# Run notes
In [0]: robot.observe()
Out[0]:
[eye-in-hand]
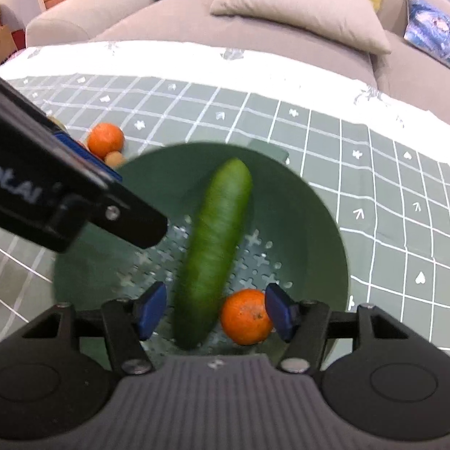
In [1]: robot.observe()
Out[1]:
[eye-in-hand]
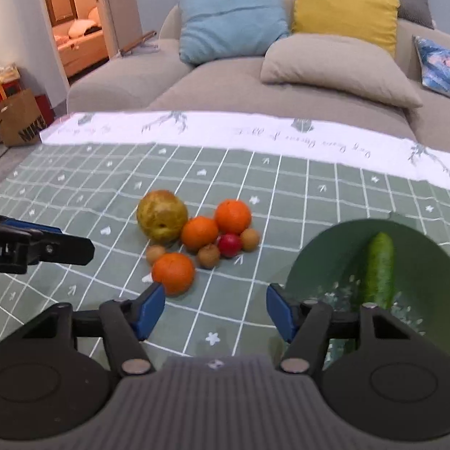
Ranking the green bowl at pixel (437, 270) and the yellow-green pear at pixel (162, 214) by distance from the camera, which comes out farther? The yellow-green pear
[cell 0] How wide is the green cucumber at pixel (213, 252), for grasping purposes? 37 mm
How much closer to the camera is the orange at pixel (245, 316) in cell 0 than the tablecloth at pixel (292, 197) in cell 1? 185 mm
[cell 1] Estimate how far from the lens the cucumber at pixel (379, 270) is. 215 mm
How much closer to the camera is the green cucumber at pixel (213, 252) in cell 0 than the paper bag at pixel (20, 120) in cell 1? 1202 mm
